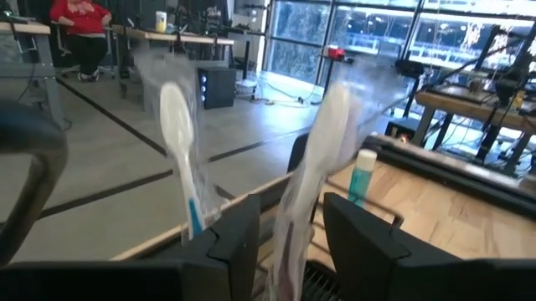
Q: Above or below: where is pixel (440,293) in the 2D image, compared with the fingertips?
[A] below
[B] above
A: [A] below
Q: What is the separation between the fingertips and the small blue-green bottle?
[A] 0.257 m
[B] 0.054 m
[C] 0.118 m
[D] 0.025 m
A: [A] 0.257 m
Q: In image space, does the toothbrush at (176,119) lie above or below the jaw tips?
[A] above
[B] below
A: [A] above
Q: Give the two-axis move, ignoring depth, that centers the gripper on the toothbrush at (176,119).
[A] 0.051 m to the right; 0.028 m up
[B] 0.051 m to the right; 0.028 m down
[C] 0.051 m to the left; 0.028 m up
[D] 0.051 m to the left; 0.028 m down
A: [C] 0.051 m to the left; 0.028 m up
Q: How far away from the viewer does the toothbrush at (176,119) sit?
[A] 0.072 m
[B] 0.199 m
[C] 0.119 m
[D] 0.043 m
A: [C] 0.119 m
